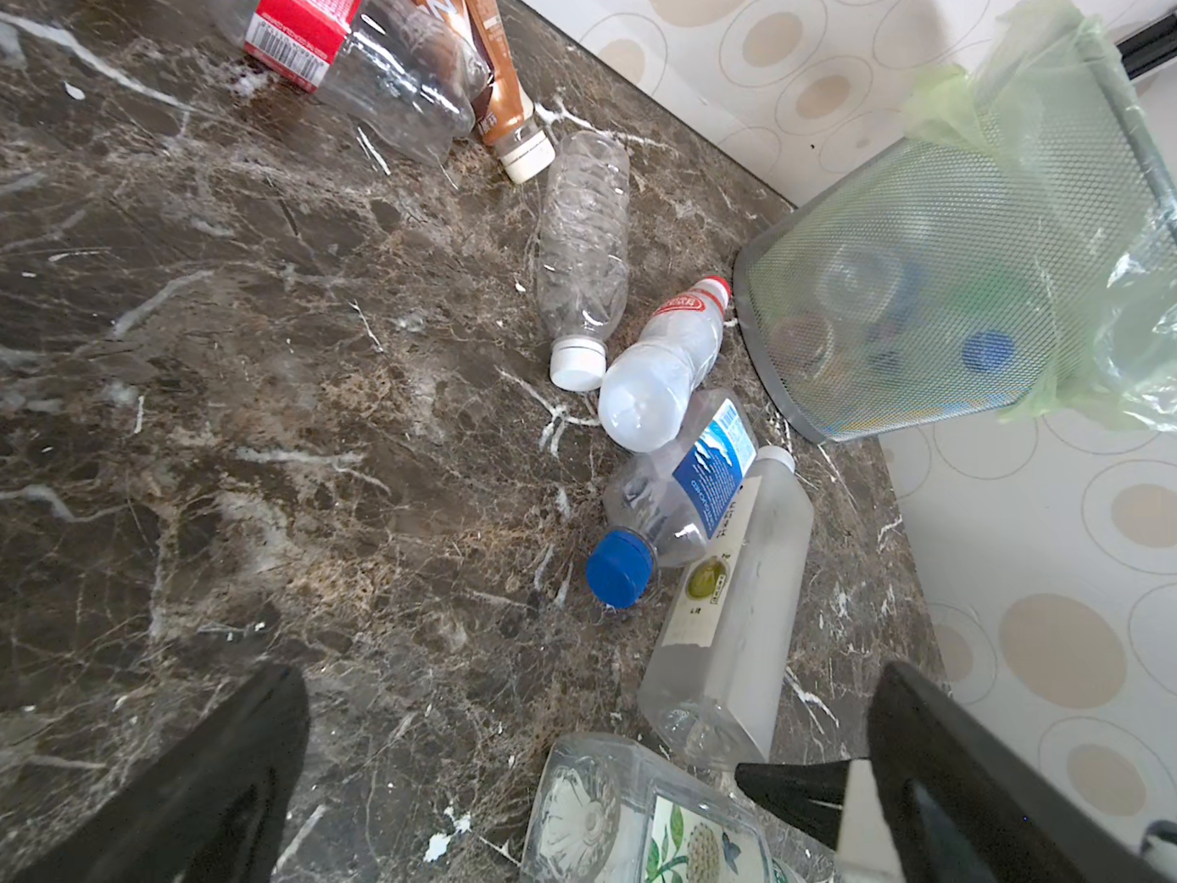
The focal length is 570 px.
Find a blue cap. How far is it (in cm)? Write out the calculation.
Pixel: (621, 559)
Edges: (598, 597), (641, 540)
Size in pixels = √((641 - 598)² + (597 - 540)²) = 71 px
True size ≈ 3.4 cm
Depth = focal length × true size / size in pixels = 570 × 3.4 / 71 = 27.3 cm
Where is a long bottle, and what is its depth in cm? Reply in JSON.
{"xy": [299, 1], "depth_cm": 23.4}
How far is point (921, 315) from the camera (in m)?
0.432
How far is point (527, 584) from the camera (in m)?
0.283
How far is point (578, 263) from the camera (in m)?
0.332
